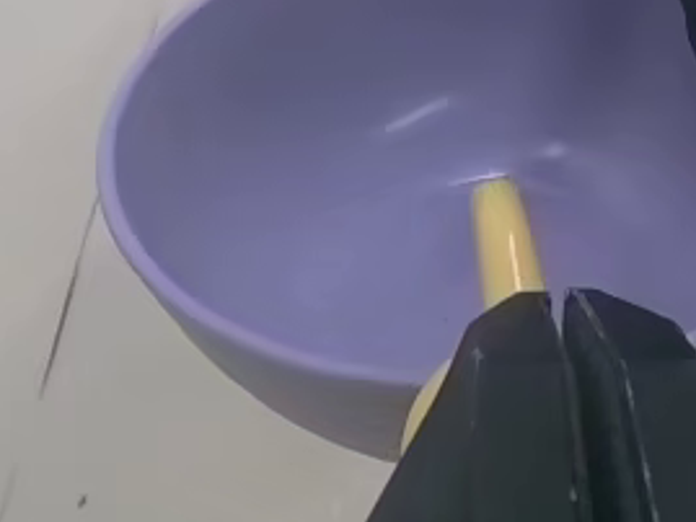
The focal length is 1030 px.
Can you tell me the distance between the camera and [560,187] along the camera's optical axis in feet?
0.74

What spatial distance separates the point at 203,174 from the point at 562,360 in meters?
0.14

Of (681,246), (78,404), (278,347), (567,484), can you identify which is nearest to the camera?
(567,484)

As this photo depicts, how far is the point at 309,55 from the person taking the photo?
0.736 feet

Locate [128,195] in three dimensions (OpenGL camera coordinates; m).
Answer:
(-0.037, 0.011, -0.181)

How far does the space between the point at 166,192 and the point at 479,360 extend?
0.423 feet

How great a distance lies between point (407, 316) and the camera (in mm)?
202

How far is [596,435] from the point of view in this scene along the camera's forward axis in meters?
0.07

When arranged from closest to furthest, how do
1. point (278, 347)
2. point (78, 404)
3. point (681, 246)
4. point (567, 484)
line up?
point (567, 484) → point (278, 347) → point (681, 246) → point (78, 404)

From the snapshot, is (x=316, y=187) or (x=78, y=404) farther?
(x=78, y=404)

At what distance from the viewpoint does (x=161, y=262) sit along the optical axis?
0.18 metres

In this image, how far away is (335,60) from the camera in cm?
22.7

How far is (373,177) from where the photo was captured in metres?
0.23

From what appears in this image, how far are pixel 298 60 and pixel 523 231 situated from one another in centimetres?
9.9

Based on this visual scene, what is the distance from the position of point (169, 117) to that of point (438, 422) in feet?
0.46

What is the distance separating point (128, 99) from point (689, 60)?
11.2 centimetres

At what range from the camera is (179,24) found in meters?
0.20

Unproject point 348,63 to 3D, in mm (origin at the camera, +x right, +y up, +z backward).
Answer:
(0, 44, -228)

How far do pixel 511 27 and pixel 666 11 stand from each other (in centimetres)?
3.6

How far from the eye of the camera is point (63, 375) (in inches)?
14.84

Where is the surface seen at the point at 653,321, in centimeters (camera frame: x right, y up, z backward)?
(2.4, -0.5, -7.9)
